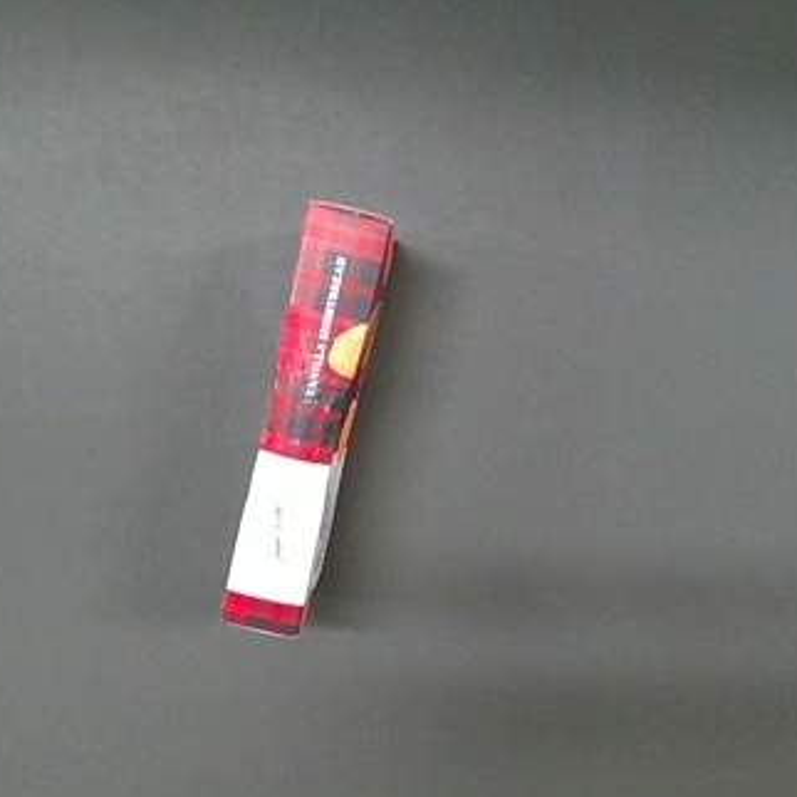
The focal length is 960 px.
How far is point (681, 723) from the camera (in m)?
0.581
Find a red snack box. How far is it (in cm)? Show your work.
Location: (313, 422)
Endpoints: (264, 629), (355, 208)
Apparent size = sqrt((355 - 264)**2 + (629 - 208)**2) = 431 px
Actual size ~ 22.3 cm
Distance from the camera = focal length * actual size / apparent size = 960 * 22.3 / 431 = 49.7 cm
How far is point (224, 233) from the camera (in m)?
0.521
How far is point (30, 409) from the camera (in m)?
0.538
